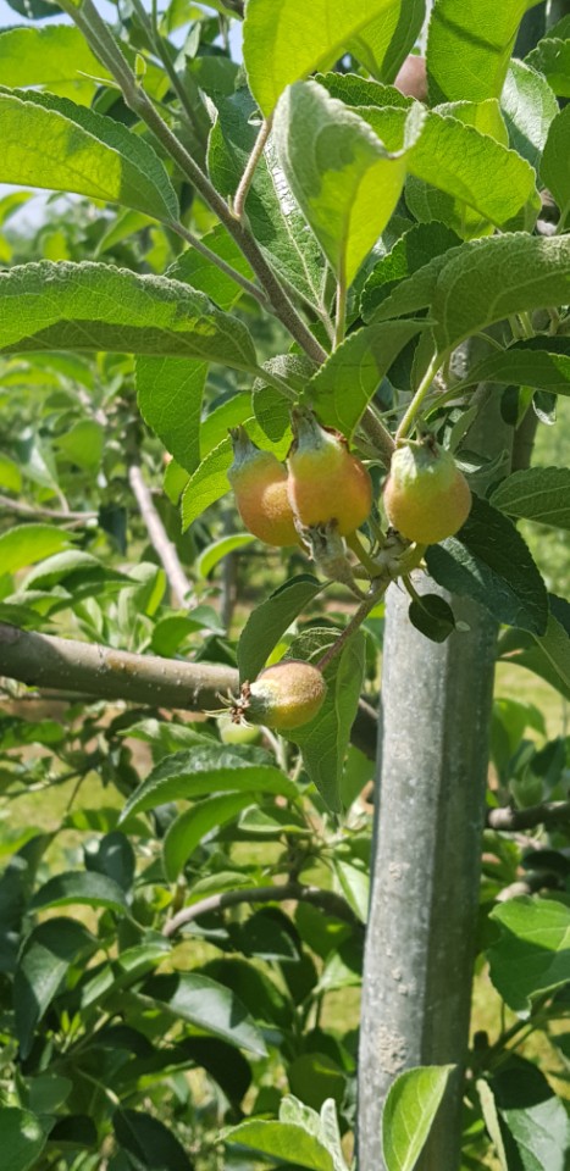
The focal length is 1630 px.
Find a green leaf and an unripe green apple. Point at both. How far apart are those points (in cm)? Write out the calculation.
Green leaf: pixel (264, 196), depth: about 44.5 cm
Unripe green apple: pixel (326, 477), depth: about 37.2 cm
Offset across the image: about 8.3 cm
Depth offset = 44.5 - 37.2 = 7.3 cm
Distance = sqrt(offset across the image^2 + depth offset^2) = sqrt(8.3^2 + 7.3^2) = 11.1 cm
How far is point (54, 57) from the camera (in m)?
0.588
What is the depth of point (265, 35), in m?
0.387
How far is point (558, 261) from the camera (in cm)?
36.6
